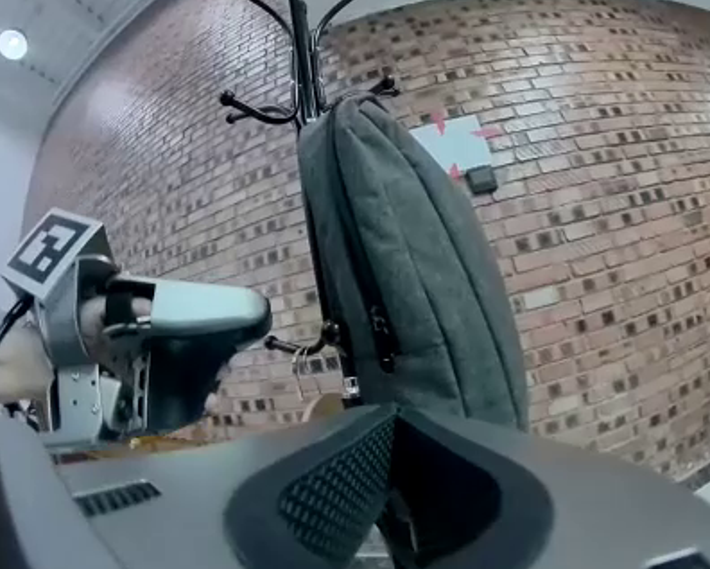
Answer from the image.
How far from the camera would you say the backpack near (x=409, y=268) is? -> From the viewpoint of this photo, the backpack near (x=409, y=268) is 0.167 m away.
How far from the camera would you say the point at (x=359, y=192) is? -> From the viewpoint of this photo, the point at (x=359, y=192) is 0.178 m away.
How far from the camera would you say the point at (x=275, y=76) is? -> From the viewpoint of this photo, the point at (x=275, y=76) is 1.098 m away.
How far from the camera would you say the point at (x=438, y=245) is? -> From the viewpoint of this photo, the point at (x=438, y=245) is 0.176 m away.
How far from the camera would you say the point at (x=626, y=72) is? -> From the viewpoint of this photo, the point at (x=626, y=72) is 0.589 m away.
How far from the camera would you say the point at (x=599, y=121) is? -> From the viewpoint of this photo, the point at (x=599, y=121) is 0.647 m away.
